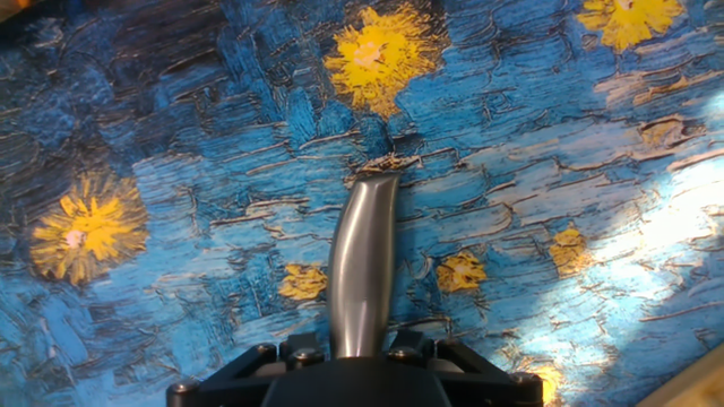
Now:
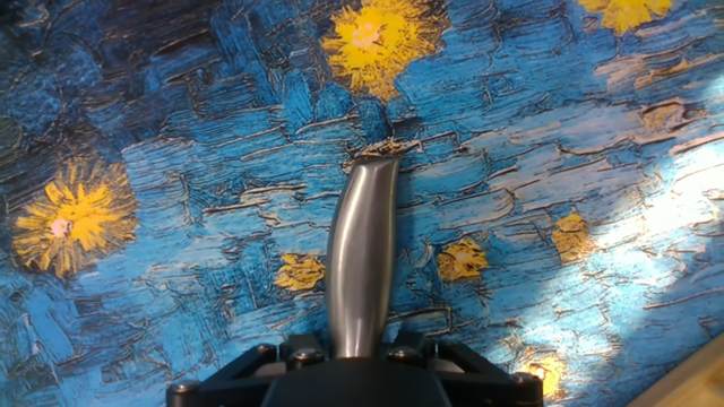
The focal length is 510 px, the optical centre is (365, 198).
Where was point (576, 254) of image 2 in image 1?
[573, 268]
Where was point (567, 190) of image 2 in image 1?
[565, 205]
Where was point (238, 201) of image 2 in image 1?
[243, 214]
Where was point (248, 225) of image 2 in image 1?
[253, 237]
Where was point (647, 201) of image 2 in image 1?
[645, 217]
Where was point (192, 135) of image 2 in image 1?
[200, 150]
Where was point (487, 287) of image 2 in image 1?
[485, 299]
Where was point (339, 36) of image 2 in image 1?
[342, 55]
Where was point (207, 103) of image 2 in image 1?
[214, 120]
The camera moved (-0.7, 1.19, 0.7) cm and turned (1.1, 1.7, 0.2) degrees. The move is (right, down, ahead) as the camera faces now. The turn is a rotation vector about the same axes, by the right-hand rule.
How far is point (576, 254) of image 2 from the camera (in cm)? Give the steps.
In image 1: (573, 268)
Lens distortion: small
Corrected for the turn = (573, 268) rotated by (-1.1, -1.7, -0.2) degrees = (556, 276)
Shift in y = 276 − 254 = 22 px
Pixels from centre = 276 − 198 = 78 px
Depth = (focal length × move down − pixels from centre × move ahead) / shift = (510 × 1.19 − 78 × 0.7) / 22 = (606.9 − 54.6) / 22 = 552.3 / 22 = 25.1 cm
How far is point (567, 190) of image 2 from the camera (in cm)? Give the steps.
In image 1: (565, 205)
Lens distortion: small
Corrected for the turn = (565, 205) rotated by (-1.1, -1.7, -0.2) degrees = (548, 214)
Shift in y = 214 − 190 = 24 px
Pixels from centre = 214 − 198 = 16 px
Depth = (focal length × move down − pixels from centre × move ahead) / shift = (510 × 1.19 − 16 × 0.7) / 24 = (606.9 − 11.2) / 24 = 595.7 / 24 = 24.8 cm
